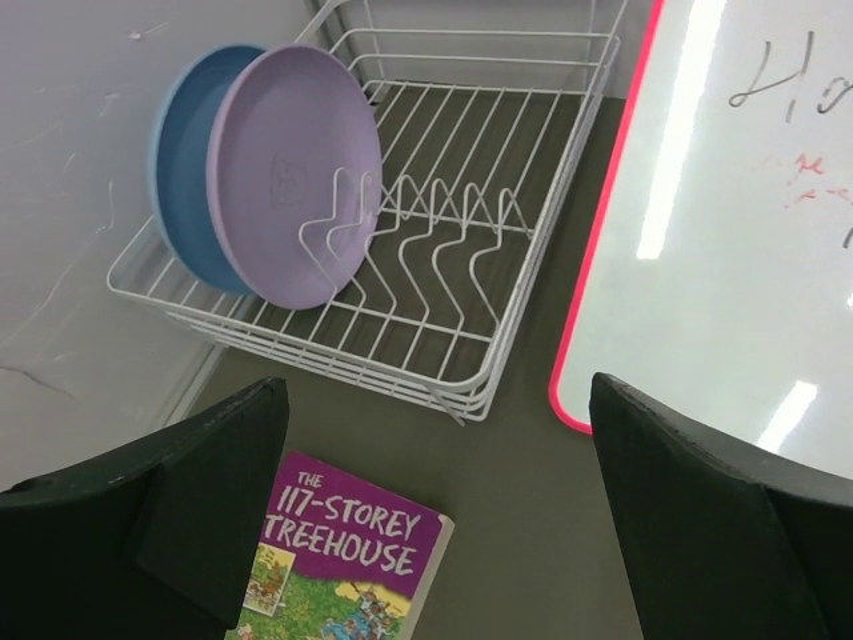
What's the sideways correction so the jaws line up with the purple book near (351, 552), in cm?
Left by 5.4 cm.

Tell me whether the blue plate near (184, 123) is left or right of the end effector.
Left.

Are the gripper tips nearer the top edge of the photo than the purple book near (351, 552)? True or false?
True.

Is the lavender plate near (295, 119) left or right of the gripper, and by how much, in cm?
Left by 11.1 cm.

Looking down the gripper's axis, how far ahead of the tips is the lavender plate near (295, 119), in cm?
About 29.7 cm.

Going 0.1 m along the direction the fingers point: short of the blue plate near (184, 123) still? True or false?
True.

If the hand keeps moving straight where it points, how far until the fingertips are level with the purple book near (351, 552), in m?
About 0.019 m.

